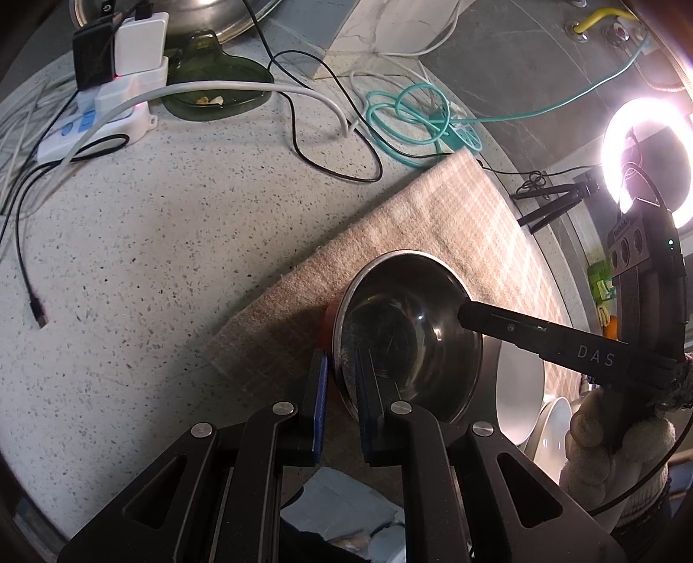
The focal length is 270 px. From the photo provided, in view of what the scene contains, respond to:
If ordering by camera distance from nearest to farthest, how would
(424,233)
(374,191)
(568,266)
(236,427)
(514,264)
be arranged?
(236,427) → (424,233) → (374,191) → (514,264) → (568,266)

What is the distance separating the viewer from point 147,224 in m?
0.161

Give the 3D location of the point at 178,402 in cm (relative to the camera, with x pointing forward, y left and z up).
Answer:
(14.4, 11.1, -7.8)

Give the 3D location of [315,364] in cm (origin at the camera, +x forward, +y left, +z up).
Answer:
(10.8, 1.1, -3.2)

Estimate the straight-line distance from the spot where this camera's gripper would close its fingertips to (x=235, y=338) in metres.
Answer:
0.067

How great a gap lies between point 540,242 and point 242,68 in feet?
2.167

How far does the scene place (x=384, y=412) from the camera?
0.254 ft

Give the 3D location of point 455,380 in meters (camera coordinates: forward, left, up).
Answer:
(0.164, -0.078, -0.064)

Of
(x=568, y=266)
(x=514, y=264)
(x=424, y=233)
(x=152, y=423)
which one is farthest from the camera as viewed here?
(x=568, y=266)

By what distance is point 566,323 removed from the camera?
19.66 inches

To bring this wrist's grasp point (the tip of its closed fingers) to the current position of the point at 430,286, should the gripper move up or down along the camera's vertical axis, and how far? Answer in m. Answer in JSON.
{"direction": "up", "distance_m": 0.035}

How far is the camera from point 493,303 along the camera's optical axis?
10.65 inches

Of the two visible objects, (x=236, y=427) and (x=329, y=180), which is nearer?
(x=236, y=427)

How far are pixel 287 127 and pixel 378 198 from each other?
0.417 ft

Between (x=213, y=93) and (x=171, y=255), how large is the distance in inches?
7.18

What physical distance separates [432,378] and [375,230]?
0.124 m

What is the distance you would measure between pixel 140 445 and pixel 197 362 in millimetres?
81

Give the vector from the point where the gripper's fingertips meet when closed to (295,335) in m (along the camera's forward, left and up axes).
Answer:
(0.036, 0.029, 0.004)

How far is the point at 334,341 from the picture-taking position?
11.9 cm

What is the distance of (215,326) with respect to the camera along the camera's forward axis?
0.170 m

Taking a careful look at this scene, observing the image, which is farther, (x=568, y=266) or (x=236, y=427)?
(x=568, y=266)

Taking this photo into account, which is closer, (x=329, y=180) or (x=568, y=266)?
(x=329, y=180)

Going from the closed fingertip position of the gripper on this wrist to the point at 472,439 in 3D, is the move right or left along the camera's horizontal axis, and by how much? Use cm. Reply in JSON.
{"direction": "right", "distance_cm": 3.8}

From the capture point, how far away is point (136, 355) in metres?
0.138

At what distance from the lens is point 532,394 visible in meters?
0.198

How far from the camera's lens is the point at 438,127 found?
37.6 centimetres

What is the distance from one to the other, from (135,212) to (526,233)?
648mm
